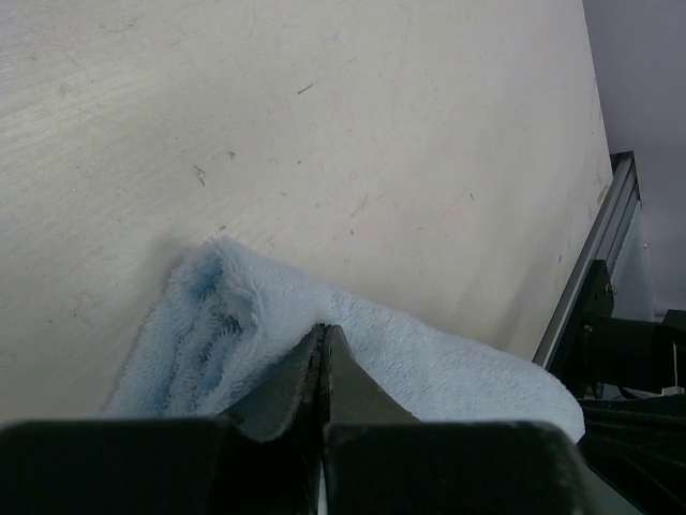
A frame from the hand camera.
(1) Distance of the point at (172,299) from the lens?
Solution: It's roughly 138 mm from the lens.
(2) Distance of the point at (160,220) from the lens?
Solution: It's roughly 137 mm from the lens.
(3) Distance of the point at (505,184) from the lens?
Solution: It's roughly 309 mm from the lens.
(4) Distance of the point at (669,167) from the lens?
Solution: It's roughly 535 mm from the lens.
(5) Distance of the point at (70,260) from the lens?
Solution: It's roughly 119 mm from the lens.
